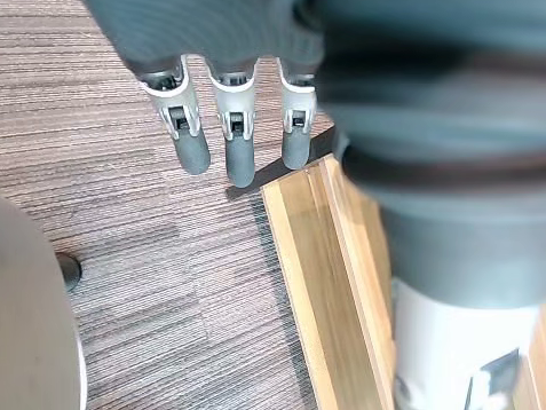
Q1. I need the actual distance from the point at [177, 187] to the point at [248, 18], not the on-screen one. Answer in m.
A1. 0.506

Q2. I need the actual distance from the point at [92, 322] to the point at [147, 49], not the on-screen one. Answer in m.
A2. 0.499

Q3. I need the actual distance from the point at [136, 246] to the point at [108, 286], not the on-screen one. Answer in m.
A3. 0.069

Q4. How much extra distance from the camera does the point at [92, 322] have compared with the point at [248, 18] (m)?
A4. 0.405

